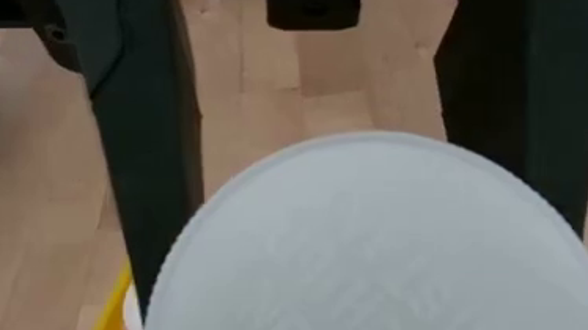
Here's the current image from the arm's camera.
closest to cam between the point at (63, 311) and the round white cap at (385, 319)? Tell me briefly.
It's the round white cap at (385, 319).

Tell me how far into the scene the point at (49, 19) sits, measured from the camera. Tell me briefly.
Roughly 11.1 centimeters.

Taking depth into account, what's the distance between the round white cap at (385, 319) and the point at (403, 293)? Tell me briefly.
Around 0.3 centimeters.

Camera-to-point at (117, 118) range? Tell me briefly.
Close to 7.1 centimeters.

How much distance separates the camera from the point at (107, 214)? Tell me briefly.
Roughly 32.8 centimeters from the viewpoint.

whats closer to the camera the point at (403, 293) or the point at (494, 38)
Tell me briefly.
The point at (403, 293) is nearer.

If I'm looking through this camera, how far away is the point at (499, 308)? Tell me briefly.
I'd estimate 5.1 centimeters.

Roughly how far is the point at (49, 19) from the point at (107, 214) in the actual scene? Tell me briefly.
About 23.7 centimeters.

